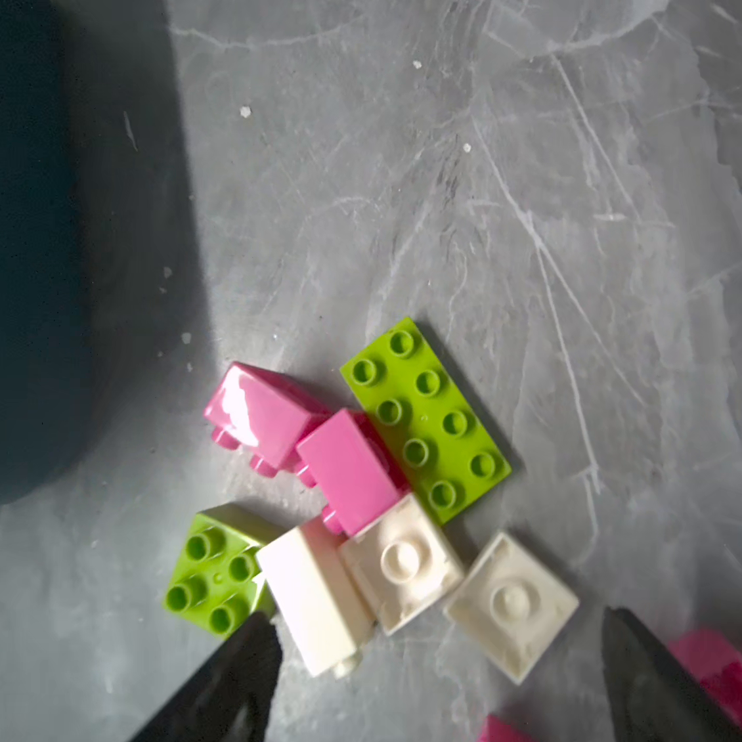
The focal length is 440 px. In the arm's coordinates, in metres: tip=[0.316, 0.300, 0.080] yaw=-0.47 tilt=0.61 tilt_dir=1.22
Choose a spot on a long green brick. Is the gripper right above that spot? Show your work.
Long green brick: at (426, 419)
Where the gripper would land: (442, 562)
Error right in the image ≈ -0.005 m
Error up in the image ≈ 0.046 m
Image right, in the arm's axes = (cos(yaw), sin(yaw)) = (cos(-0.47), sin(-0.47)) = (0.892, -0.453)
Image up, in the arm's axes = (-sin(yaw), cos(yaw)) = (0.453, 0.892)
Move = error right * image right + error up * image up = -0.005 * (0.892, -0.453) + 0.046 * (0.453, 0.892) = (0.016, 0.043) m
Goal = tip + move = (0.316, 0.300) + (0.016, 0.043) = (0.332, 0.343) m
Length of the move = sqrt(0.016^2 + 0.043^2) = 0.046 m
Lined up (within 0.02 m)? 0.046 >= 0.02, so no
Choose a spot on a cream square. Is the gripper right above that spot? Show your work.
Cream square: at (512, 604)
Where the gripper would land: (442, 562)
Error right in the image ≈ 0.023 m
Error up in the image ≈ -0.013 m
Image right, in the arm's axes = (cos(yaw), sin(yaw)) = (cos(-0.47), sin(-0.47)) = (0.892, -0.453)
Image up, in the arm's axes = (-sin(yaw), cos(yaw)) = (0.453, 0.892)
Move = error right * image right + error up * image up = 0.023 * (0.892, -0.453) + (-0.013) * (0.453, 0.892) = (0.015, -0.022) m
Goal = tip + move = (0.316, 0.300) + (0.015, -0.022) = (0.331, 0.278) m
Length of the move = sqrt(0.015^2 + (-0.022)^2) = 0.027 m
Lined up (within 0.02 m)? 0.027 >= 0.02, so no
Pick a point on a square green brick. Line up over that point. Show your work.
Square green brick: at (219, 580)
Where the gripper would land: (442, 562)
Error right in the image ≈ -0.075 m
Error up in the image ≈ -0.005 m
Image right, in the arm's axes = (cos(yaw), sin(yaw)) = (cos(-0.47), sin(-0.47)) = (0.892, -0.453)
Image up, in the arm's axes = (-sin(yaw), cos(yaw)) = (0.453, 0.892)
Move = error right * image right + error up * image up = -0.075 * (0.892, -0.453) + (-0.005) * (0.453, 0.892) = (-0.069, 0.030) m
Goal = tip + move = (0.316, 0.300) + (-0.069, 0.030) = (0.247, 0.330) m
Length of the move = sqrt((-0.069)^2 + 0.030^2) = 0.075 m
Lined up before the move (within 0.02 m)? 0.075 >= 0.02, so no
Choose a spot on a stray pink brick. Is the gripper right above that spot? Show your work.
Stray pink brick: at (729, 674)
Where the gripper would land: (442, 562)
Error right in the image ≈ 0.083 m
Error up in the image ≈ -0.024 m
Image right, in the arm's axes = (cos(yaw), sin(yaw)) = (cos(-0.47), sin(-0.47)) = (0.892, -0.453)
Image up, in the arm's axes = (-sin(yaw), cos(yaw)) = (0.453, 0.892)
Move = error right * image right + error up * image up = 0.083 * (0.892, -0.453) + (-0.024) * (0.453, 0.892) = (0.063, -0.059) m
Goal = tip + move = (0.316, 0.300) + (0.063, -0.059) = (0.379, 0.241) m
Length of the move = sqrt(0.063^2 + (-0.059)^2) = 0.086 m
Lined up (within 0.02 m)? 0.086 >= 0.02, so no
